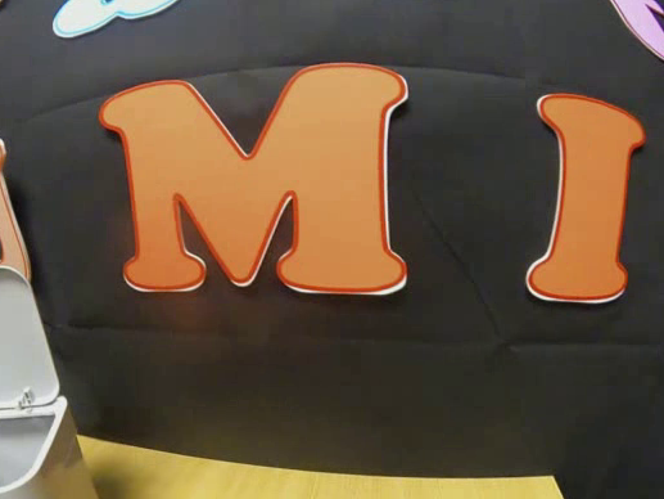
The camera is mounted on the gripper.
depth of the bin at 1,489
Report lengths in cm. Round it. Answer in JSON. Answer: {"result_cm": 21}
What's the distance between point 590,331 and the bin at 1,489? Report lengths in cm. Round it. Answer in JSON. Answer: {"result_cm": 71}
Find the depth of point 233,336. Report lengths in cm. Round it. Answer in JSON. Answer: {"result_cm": 53}
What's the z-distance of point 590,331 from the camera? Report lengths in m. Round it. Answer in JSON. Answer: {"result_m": 0.49}
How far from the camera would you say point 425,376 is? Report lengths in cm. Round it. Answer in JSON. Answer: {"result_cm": 53}
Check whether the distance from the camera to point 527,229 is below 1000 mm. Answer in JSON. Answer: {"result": true}
